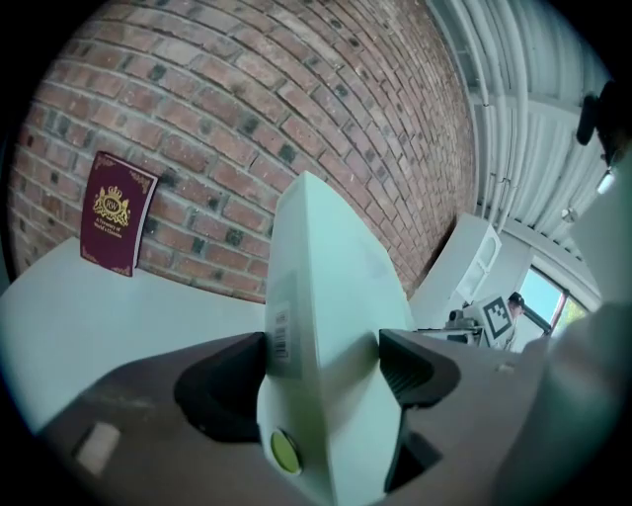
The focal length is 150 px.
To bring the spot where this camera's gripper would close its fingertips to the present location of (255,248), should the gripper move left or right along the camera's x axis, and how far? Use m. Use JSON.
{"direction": "left", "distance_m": 0.175}

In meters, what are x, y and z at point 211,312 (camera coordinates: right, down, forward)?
(-0.260, 0.140, 0.301)

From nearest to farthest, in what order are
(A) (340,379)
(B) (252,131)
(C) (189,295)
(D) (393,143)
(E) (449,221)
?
(A) (340,379) → (B) (252,131) → (C) (189,295) → (D) (393,143) → (E) (449,221)

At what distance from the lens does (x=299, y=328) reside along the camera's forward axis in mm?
72

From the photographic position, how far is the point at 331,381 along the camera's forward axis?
0.060m

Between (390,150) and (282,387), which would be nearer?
(282,387)

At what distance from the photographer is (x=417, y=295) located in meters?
1.057

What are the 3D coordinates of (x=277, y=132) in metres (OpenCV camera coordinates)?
(-0.091, -0.268, 0.267)

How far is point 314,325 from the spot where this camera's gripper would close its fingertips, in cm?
4.6

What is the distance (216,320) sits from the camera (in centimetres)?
29.5

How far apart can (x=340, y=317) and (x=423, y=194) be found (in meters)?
0.821

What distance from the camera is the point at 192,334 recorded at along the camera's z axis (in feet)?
0.725

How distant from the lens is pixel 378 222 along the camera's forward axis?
561 mm

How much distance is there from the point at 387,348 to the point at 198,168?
1.298 ft

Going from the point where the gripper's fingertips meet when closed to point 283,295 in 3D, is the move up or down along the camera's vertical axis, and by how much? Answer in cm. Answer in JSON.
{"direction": "up", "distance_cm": 2.9}

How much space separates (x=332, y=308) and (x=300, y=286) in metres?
0.022

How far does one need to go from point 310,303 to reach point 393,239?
2.298ft

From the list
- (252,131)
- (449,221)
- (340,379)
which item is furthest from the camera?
(449,221)

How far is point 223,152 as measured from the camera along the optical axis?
0.777 ft

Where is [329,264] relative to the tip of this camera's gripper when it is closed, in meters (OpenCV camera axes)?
(-0.002, -0.047, -0.015)

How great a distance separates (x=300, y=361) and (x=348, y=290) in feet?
0.171

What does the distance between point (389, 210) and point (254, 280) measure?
0.557 meters

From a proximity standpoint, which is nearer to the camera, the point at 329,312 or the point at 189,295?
the point at 329,312

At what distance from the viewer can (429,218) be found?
2.540 feet

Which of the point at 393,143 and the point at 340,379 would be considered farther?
the point at 393,143

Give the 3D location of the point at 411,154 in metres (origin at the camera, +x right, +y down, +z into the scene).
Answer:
(0.367, -0.403, 0.475)

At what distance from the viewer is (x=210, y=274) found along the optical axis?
0.334 metres
